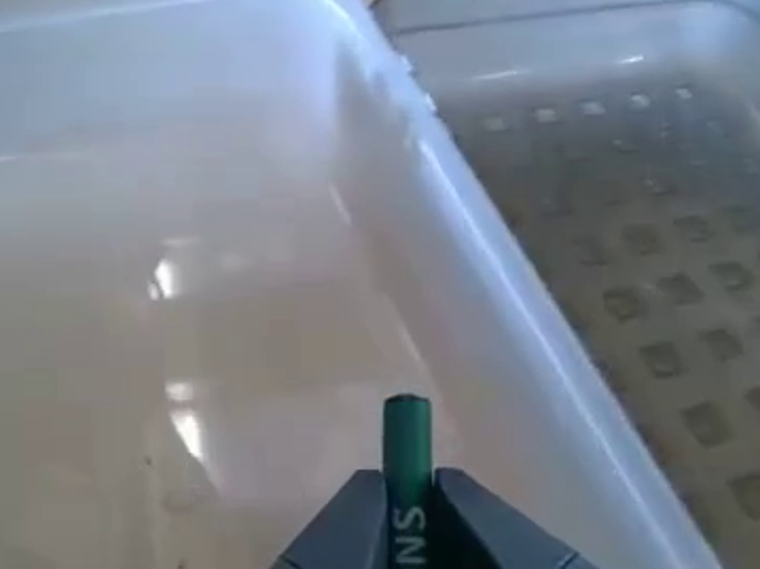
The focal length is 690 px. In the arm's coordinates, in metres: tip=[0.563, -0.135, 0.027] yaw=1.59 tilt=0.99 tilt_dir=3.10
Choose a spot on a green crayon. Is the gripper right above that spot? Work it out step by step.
Green crayon: at (407, 551)
Where the gripper would land: (404, 496)
Error right in the image ≈ -0.001 m
Error up in the image ≈ -0.013 m
Image right, in the arm's axes = (cos(yaw), sin(yaw)) = (cos(1.59), sin(1.59)) = (-0.019, 1.000)
Image up, in the arm's axes = (-sin(yaw), cos(yaw)) = (-1.000, -0.019)
Move = error right * image right + error up * image up = -0.001 * (-0.019, 1.000) + (-0.013) * (-1.000, -0.019) = (0.013, -0.001) m
New position = tip + move = (0.563, -0.135) + (0.013, -0.001) = (0.576, -0.136) m
Length of the move = sqrt(0.013^2 + (-0.001)^2) = 0.013 m
Lined up (within 0.02 m)? 0.013 < 0.02, so yes
